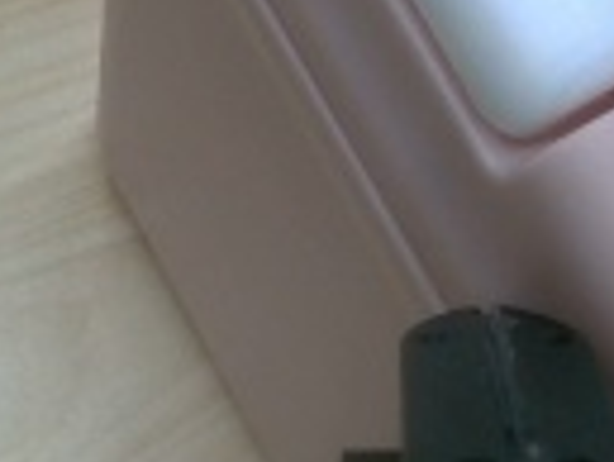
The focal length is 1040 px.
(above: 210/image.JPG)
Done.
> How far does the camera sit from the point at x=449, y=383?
The camera depth at the point at x=449, y=383 is 0.089 m.
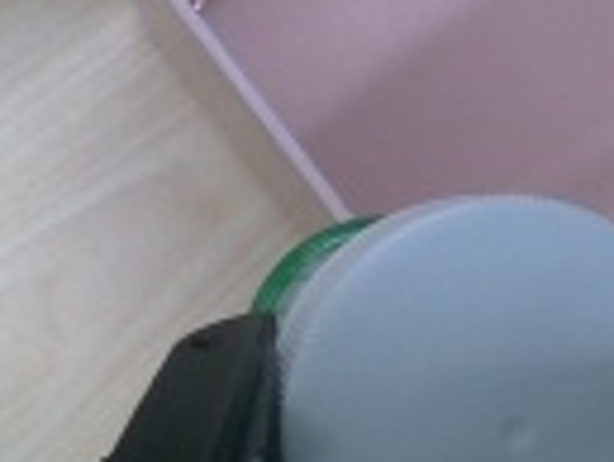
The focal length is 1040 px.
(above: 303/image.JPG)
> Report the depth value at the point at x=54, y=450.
In this image, the depth of the point at x=54, y=450 is roughly 0.299 m.
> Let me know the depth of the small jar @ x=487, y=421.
By my estimate, the small jar @ x=487, y=421 is 0.084 m from the camera.
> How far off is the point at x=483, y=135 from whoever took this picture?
The point at x=483, y=135 sits 0.312 m from the camera.
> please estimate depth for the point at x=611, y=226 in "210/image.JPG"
In camera coordinates, the point at x=611, y=226 in "210/image.JPG" has a depth of 0.090 m.
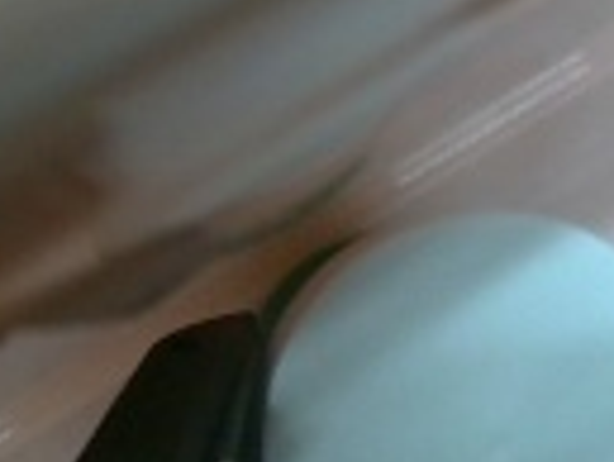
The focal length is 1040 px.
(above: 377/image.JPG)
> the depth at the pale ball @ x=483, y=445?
The distance from the camera to the pale ball @ x=483, y=445 is 0.082 m.
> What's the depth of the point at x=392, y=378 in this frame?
From where the picture was taken, the point at x=392, y=378 is about 0.084 m away.
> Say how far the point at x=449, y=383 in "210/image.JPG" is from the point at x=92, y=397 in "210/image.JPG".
The 3D distance between the point at x=449, y=383 in "210/image.JPG" and the point at x=92, y=397 in "210/image.JPG" comes to 0.148 m.
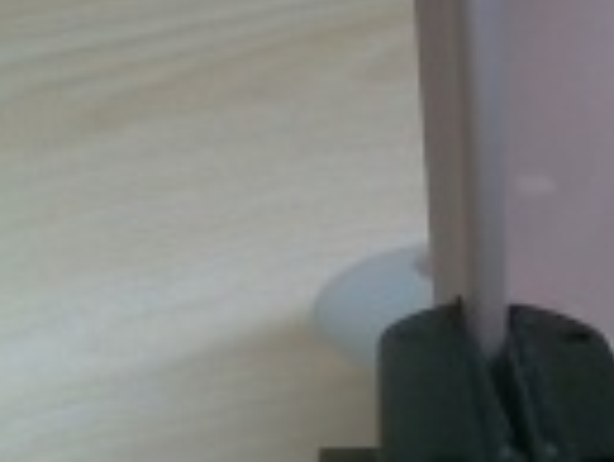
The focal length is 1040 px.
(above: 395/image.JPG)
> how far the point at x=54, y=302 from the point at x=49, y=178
A straight line from the point at x=54, y=302 to the point at x=49, y=178 would be 0.034 m long.
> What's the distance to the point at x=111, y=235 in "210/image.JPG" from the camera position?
Measured from the camera, the point at x=111, y=235 in "210/image.JPG" is 0.237 m away.
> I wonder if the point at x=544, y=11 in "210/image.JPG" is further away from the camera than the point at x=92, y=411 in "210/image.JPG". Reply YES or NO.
NO
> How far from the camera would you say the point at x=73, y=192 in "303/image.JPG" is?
The camera sees the point at x=73, y=192 in "303/image.JPG" at a depth of 0.303 m.
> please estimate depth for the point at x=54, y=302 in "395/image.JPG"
Seen from the camera, the point at x=54, y=302 in "395/image.JPG" lies at a depth of 0.281 m.
